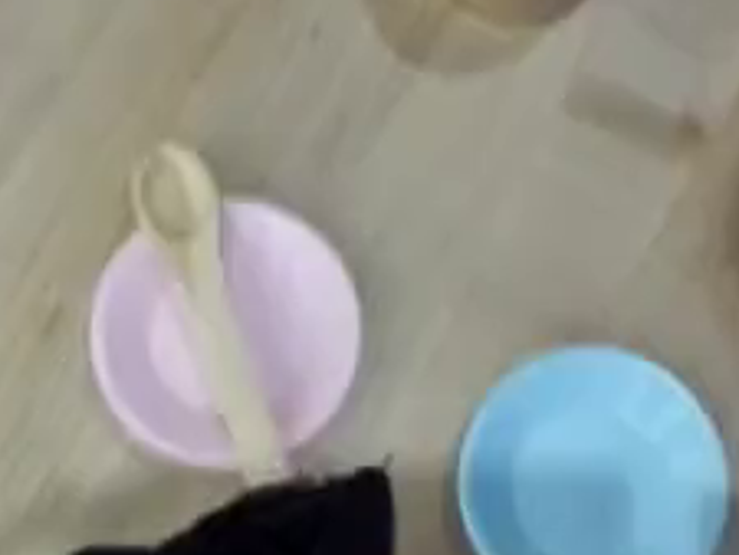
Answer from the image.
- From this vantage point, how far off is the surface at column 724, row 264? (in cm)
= 37.3
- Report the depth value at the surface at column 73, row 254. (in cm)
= 37.1
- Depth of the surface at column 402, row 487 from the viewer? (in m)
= 0.351
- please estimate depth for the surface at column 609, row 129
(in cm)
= 38.5
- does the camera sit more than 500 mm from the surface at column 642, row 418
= Nope
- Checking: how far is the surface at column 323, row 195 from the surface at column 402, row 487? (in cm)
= 9.4
